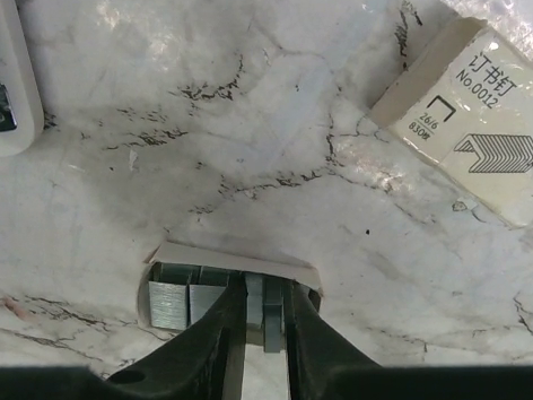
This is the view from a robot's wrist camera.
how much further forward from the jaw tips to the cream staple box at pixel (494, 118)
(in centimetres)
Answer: 0.8 cm.
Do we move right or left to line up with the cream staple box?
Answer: Right.
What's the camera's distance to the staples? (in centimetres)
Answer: 15.1 cm.
